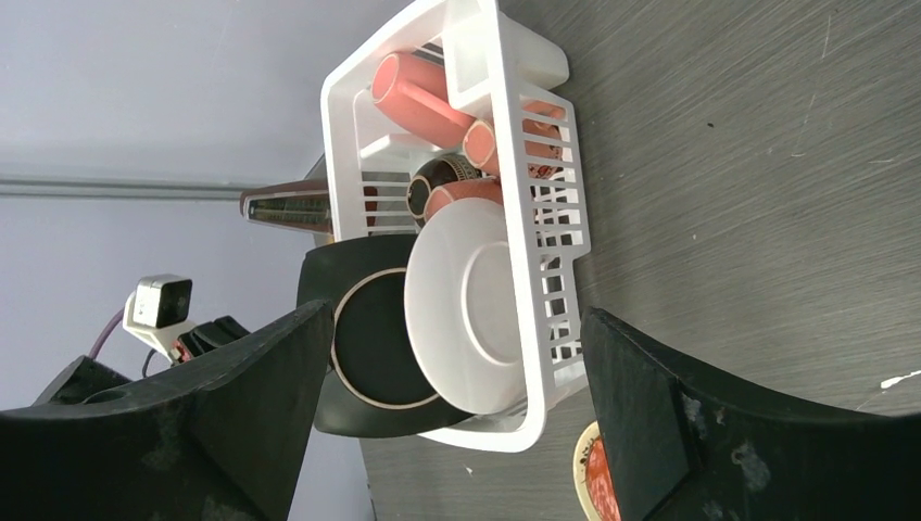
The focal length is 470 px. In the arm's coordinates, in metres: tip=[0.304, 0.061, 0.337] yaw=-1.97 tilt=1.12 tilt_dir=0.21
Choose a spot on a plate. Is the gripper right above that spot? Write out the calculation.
Plate: pixel (458, 293)
Going straight down, the gripper lands at: (782, 272)
Offset right in the image ≈ -0.183 m
Offset up in the image ≈ -0.021 m
Image right, in the arm's axes = (cos(yaw), sin(yaw)) = (cos(-1.97), sin(-1.97)) = (-0.389, -0.921)
Image up, in the arm's axes = (-sin(yaw), cos(yaw)) = (0.921, -0.389)
Move = offset right * image right + offset up * image up = -0.183 * (-0.389, -0.921) + (-0.021) * (0.921, -0.389) = (0.052, 0.177) m
New position = tip + move = (0.304, 0.061) + (0.052, 0.177) = (0.356, 0.238) m
Distance to move = sqrt(0.052^2 + 0.177^2) = 0.184 m
Lined up (within 0.02 m)? 0.184 >= 0.02, so no
